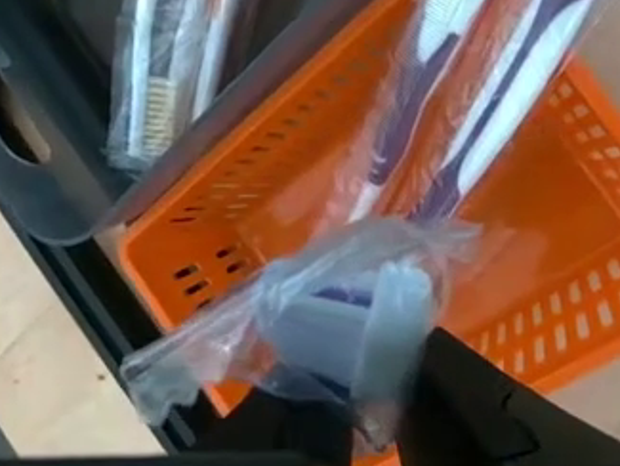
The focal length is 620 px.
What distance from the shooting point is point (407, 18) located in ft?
0.560

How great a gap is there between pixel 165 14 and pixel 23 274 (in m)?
0.173

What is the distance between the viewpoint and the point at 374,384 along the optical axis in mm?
82

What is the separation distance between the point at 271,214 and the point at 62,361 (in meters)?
0.146

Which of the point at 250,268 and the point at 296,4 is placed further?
the point at 250,268

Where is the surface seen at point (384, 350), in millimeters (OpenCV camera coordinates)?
(10, 16, 82)

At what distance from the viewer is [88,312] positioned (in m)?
0.269

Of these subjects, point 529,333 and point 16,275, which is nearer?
point 529,333

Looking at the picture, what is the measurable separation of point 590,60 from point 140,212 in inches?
6.10

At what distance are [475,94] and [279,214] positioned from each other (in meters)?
0.110

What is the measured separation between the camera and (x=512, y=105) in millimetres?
153

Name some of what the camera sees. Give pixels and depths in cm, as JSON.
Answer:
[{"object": "orange plastic slotted basket", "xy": [609, 260], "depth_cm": 19.4}]

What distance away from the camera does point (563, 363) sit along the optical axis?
0.548 feet

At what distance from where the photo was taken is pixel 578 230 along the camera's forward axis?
0.205m

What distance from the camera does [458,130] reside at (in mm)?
162

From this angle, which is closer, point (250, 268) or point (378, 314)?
point (378, 314)

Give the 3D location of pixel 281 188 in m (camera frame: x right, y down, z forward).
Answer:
(-0.011, -0.018, 0.242)

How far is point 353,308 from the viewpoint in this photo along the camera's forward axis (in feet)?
0.273
